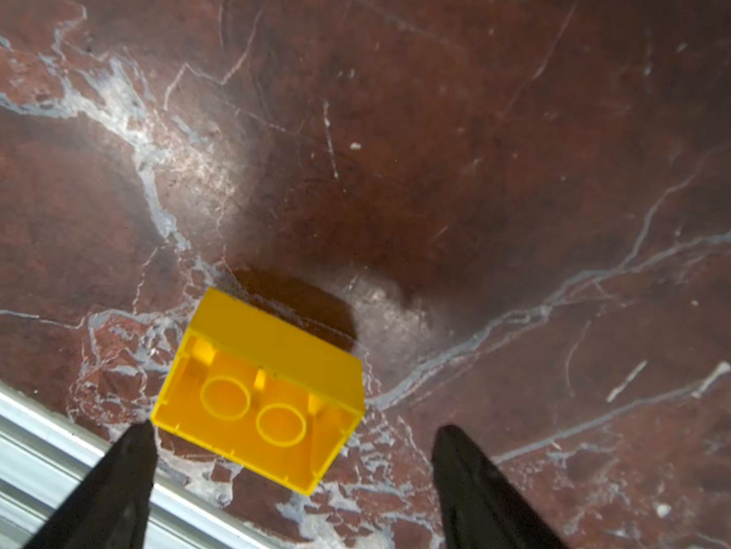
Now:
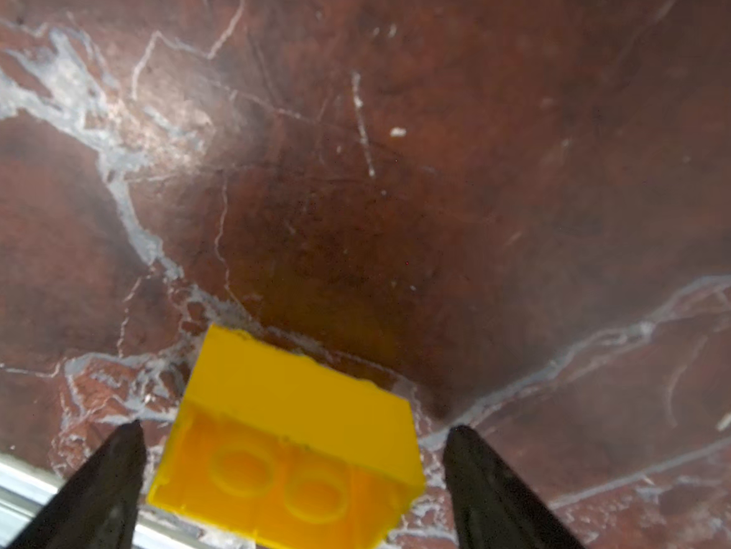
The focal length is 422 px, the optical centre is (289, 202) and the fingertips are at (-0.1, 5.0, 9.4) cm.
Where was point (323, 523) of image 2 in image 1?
[286, 446]
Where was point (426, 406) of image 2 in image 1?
[376, 369]
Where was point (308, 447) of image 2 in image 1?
[277, 376]
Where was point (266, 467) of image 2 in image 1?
[245, 396]
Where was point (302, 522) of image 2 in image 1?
[270, 445]
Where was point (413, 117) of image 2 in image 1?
[366, 135]
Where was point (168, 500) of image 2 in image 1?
[166, 419]
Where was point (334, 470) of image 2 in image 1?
[297, 400]
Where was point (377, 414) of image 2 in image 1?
[333, 364]
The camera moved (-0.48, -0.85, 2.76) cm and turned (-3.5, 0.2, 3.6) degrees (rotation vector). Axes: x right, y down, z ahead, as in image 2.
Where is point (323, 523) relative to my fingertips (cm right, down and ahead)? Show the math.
In image 1: (286, 446)
Lens distortion: small
Without the rotation = (286, 446) rotated by (3.5, -0.2, -3.6) degrees = (299, 413)
Shift in y = 413 - 523 = -110 px
Pixels from centre = 413 - 202 = 211 px
Depth = (focal length × move down - pixels from centre × move ahead) / shift = (422 × (-0.85) - 211 × 2.76) / (-110) = (-358.7 - 582.36) / (-110) = -941.06 / (-110) = 8.6 cm
Right of the camera ≈ 0.7 cm
Down from the camera ≈ 6.1 cm
Offset = (right, down, depth) - fingertips = (0.7, 6.1, 8.6) - (-0.1, 5.0, 9.4) = (0.8, 1.1, -0.8) cm
If I closed now, would that point be between the fingertips? yes
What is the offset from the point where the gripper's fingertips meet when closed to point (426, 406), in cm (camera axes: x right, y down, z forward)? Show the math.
In image 1: (376, 369)
Lens distortion: small
Without the rotation = (376, 369) rotated by (3.5, -0.2, -3.6) degrees = (382, 334)
Shift in y = 334 - 406 = -72 px
Pixels from centre = 334 - 202 = 132 px
Depth = (focal length × move down - pixels from centre × move ahead) / shift = (422 × (-0.85) - 132 × 2.76) / (-72) = (-358.7 - 364.32) / (-72) = -723.02 / (-72) = 10.0 cm
Right of the camera ≈ 3.3 cm
Down from the camera ≈ 4.5 cm
Offset = (right, down, depth) - fingertips = (3.3, 4.5, 10.0) - (-0.1, 5.0, 9.4) = (3.4, -0.5, 0.6) cm
If I closed now, would that point be between the fingertips? maybe
